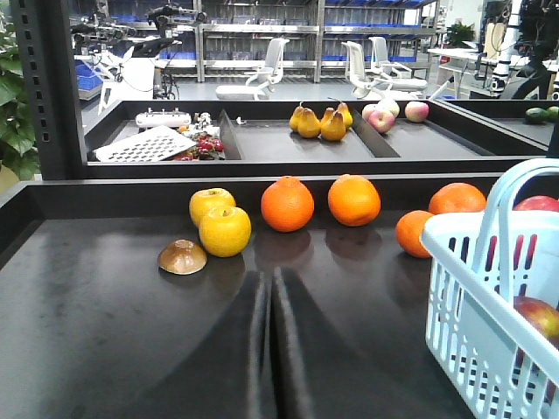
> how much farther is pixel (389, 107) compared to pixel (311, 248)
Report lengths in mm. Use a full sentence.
The camera's distance to pixel (389, 107) is greater than its distance to pixel (311, 248) by 798 mm.
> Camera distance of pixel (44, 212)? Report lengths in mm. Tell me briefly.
Pixel (44, 212) appears at a camera distance of 766 mm.
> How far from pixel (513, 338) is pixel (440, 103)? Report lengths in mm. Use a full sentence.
The real-world distance between pixel (440, 103) and pixel (513, 338) is approximately 1367 mm.
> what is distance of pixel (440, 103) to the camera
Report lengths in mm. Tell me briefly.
Pixel (440, 103) sits 1541 mm from the camera.
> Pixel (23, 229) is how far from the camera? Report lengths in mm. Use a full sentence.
From where the picture was taken, pixel (23, 229) is about 723 mm away.
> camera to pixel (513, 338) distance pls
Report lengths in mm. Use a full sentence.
As far as I can tell, pixel (513, 338) is 321 mm from the camera.
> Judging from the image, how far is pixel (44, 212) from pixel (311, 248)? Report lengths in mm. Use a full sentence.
Taking depth into account, pixel (44, 212) and pixel (311, 248) are 479 mm apart.
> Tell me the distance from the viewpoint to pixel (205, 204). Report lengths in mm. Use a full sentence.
Seen from the camera, pixel (205, 204) lies at a depth of 716 mm.
